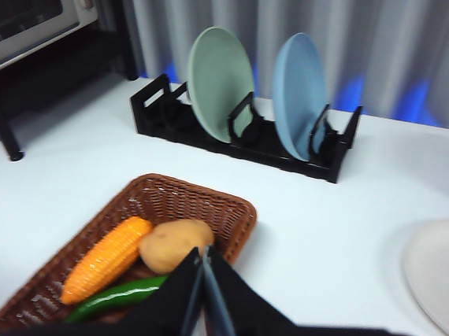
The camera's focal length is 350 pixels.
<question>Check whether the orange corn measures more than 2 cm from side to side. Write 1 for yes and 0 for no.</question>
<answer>1</answer>
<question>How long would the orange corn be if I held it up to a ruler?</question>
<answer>The physical length of the orange corn comes to roughly 13.1 cm.</answer>
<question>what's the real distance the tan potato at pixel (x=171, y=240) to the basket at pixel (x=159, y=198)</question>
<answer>Going straight from the tan potato at pixel (x=171, y=240) to the basket at pixel (x=159, y=198) covers 12.0 cm.</answer>
